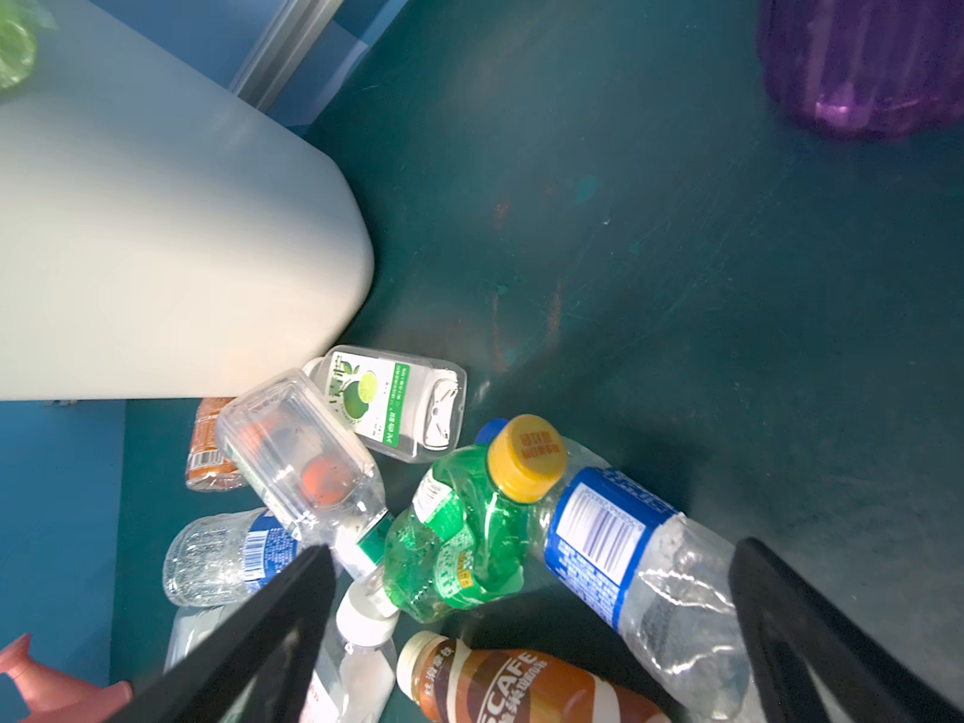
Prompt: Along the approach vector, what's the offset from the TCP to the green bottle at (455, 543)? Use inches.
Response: Around 3.0 in forward.

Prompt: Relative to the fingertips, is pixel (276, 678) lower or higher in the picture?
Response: In the picture, pixel (276, 678) appears lower than the fingertips.

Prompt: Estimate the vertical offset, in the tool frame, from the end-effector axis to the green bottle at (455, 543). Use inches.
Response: Move 3.7 in down.

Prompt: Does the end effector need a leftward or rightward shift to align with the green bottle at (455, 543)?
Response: I'd say left.

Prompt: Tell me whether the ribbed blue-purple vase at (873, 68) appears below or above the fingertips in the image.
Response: The ribbed blue-purple vase at (873, 68) appears above the fingertips in the image.

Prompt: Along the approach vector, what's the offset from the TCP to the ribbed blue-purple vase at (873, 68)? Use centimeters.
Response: 10.8 cm ahead.

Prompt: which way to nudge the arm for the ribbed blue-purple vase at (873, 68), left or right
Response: For the ribbed blue-purple vase at (873, 68), it's right.

